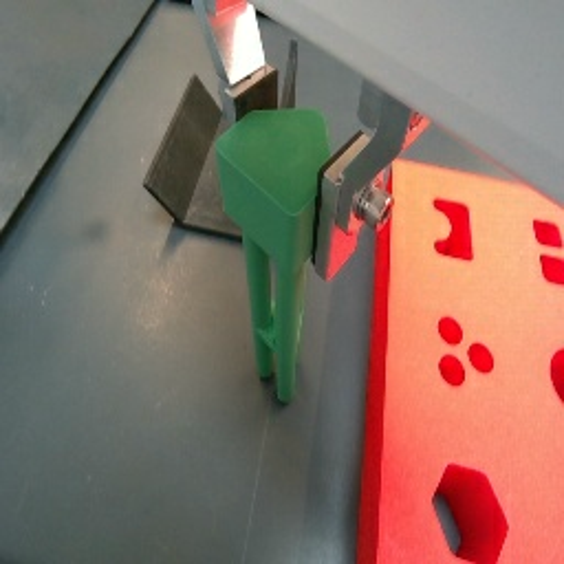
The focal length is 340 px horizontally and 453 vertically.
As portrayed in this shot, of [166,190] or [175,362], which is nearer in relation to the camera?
[175,362]

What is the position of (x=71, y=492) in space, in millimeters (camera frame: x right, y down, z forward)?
(-130, 100, 216)

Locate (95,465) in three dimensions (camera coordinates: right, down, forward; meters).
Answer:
(-0.118, 0.090, 0.223)

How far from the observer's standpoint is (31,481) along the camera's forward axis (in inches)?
8.62

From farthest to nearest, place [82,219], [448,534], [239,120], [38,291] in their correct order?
[82,219] > [38,291] > [448,534] > [239,120]

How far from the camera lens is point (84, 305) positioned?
274mm

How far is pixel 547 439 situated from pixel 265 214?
179mm

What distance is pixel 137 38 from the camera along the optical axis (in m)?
0.44

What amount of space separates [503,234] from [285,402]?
179 millimetres

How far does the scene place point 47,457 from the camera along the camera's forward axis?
225mm

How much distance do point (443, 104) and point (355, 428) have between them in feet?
0.66

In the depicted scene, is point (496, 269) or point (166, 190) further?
point (166, 190)

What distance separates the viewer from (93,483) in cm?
21.9

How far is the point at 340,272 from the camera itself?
291 mm

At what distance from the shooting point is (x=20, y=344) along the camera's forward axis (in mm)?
259

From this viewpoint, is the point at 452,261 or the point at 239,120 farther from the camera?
the point at 452,261

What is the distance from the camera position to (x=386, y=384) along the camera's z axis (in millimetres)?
196

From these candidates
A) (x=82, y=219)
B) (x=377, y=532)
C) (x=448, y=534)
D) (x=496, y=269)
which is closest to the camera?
(x=377, y=532)

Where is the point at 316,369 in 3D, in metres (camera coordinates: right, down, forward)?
(0.030, 0.048, 0.253)

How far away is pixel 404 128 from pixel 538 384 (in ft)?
0.56

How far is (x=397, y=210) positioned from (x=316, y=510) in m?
0.17

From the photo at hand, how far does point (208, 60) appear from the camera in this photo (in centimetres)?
42.0

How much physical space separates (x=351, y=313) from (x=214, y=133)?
0.20 metres
